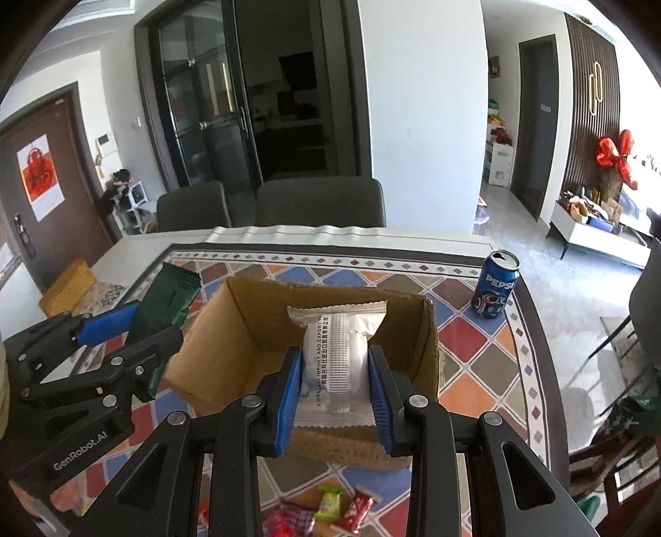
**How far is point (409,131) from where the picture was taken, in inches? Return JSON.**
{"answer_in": 42}

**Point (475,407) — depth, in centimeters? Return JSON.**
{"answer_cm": 27}

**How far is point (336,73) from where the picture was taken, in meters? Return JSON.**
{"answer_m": 1.04}

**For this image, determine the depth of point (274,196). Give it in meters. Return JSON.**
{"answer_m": 0.69}

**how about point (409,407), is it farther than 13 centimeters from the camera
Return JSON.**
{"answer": false}

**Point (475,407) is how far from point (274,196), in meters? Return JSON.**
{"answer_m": 0.69}

